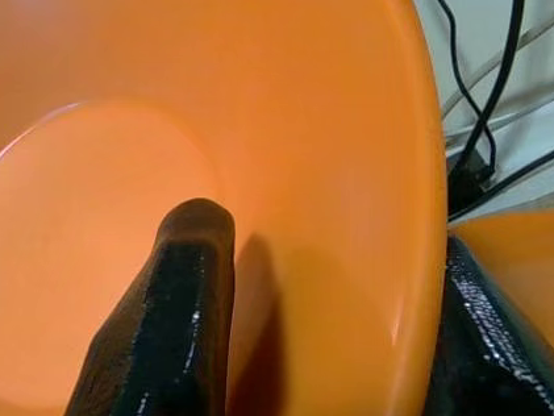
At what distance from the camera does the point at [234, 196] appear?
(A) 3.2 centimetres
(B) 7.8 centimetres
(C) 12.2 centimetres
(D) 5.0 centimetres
C
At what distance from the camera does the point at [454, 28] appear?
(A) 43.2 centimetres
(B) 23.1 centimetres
A
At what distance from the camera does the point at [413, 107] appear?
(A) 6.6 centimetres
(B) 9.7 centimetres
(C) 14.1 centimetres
A
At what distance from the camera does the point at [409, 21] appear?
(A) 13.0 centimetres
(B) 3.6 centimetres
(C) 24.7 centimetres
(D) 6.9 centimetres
D
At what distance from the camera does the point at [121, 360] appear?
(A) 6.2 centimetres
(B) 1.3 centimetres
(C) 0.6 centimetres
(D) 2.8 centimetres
A
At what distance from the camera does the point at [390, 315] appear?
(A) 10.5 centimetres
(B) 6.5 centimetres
B
